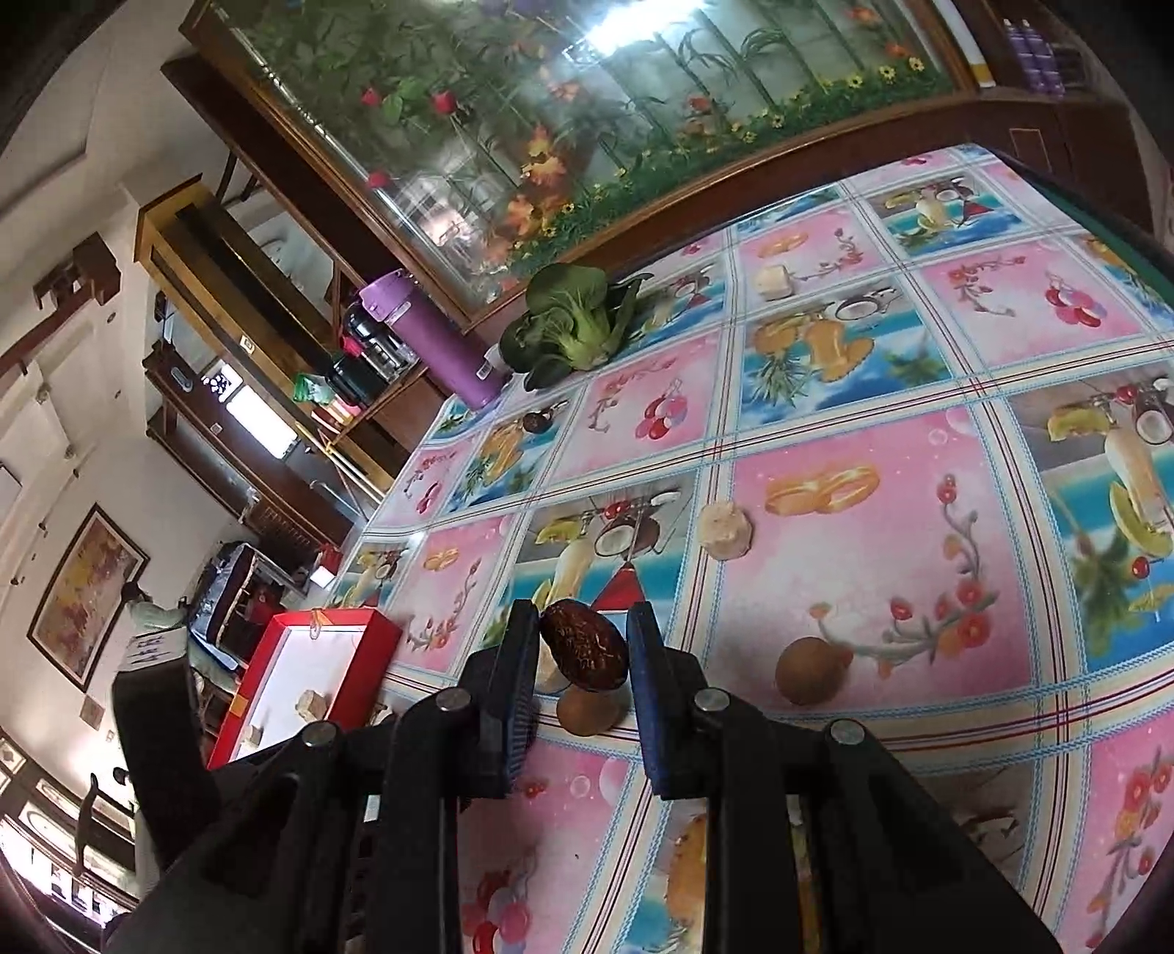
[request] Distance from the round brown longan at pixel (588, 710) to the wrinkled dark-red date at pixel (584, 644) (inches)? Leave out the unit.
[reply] 2.6
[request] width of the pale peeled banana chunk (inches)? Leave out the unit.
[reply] 1.0
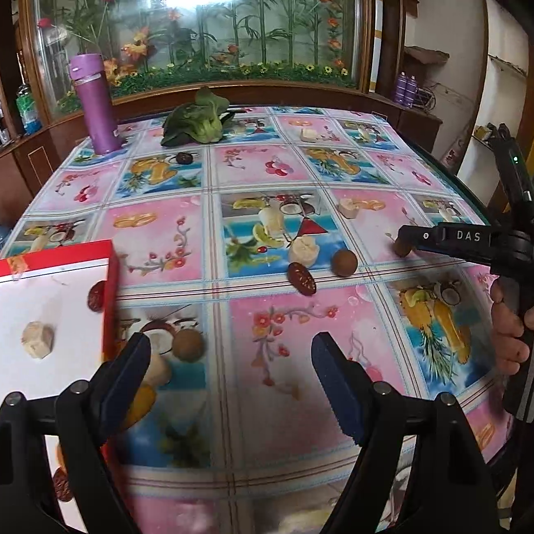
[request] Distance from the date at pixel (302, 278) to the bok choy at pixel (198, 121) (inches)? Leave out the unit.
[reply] 12.9
